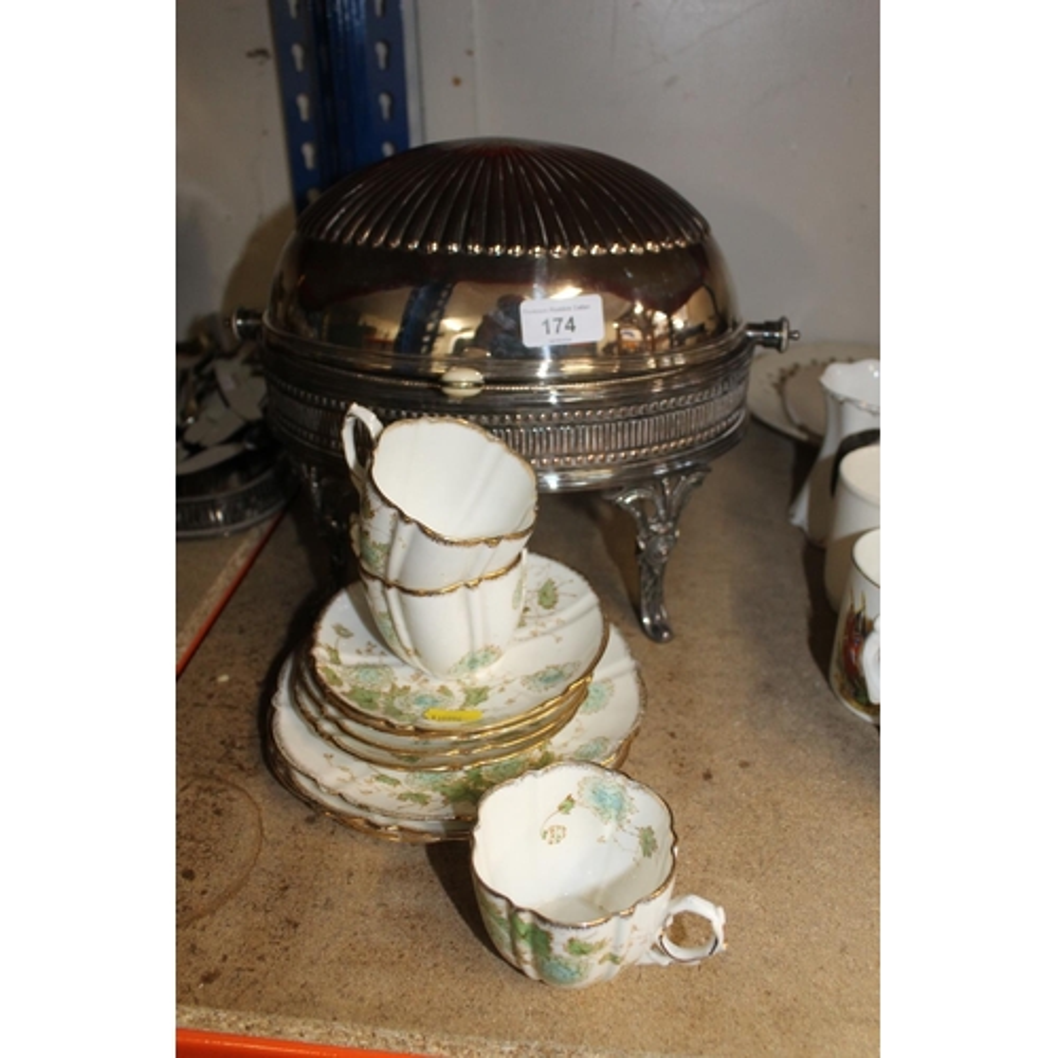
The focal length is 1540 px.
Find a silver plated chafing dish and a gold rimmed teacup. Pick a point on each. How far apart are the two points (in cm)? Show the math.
Silver plated chafing dish: pixel (475, 343), depth: about 78.7 cm
Gold rimmed teacup: pixel (449, 618), depth: about 73.4 cm
Offset in the image plane: about 13.8 cm
Depth offset = 78.7 - 73.4 = 5.3 cm
Distance = sqrt(offset in the image plane^2 + depth offset^2) = sqrt(13.8^2 + 5.3^2) = 14.8 cm
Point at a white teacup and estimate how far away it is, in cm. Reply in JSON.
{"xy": [580, 877], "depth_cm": 69.8}
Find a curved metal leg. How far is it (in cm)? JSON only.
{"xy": [657, 540], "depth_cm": 86.7}
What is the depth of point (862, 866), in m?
0.746
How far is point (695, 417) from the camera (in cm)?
83.8
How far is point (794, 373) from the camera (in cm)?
113.9
